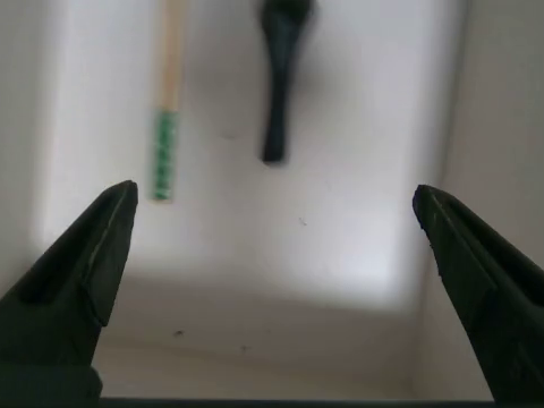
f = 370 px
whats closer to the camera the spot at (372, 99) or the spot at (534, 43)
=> the spot at (534, 43)
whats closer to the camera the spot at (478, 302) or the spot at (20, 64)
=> the spot at (478, 302)
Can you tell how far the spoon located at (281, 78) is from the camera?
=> 29.3 cm
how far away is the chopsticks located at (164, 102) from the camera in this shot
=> 29.9 cm
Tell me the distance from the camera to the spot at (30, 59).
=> 26.1 cm
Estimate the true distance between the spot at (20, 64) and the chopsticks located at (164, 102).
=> 10.4 cm
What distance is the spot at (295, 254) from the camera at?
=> 30.4 cm
